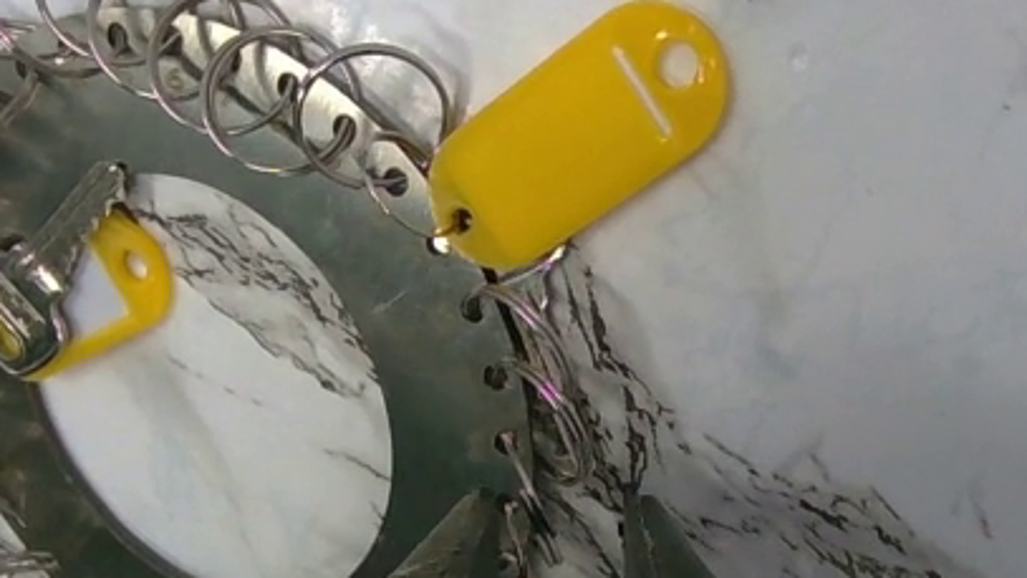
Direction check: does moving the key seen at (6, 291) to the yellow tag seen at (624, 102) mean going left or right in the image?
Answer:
Right
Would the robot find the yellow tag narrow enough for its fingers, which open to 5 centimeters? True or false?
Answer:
True
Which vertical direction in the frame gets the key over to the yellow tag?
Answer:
Up
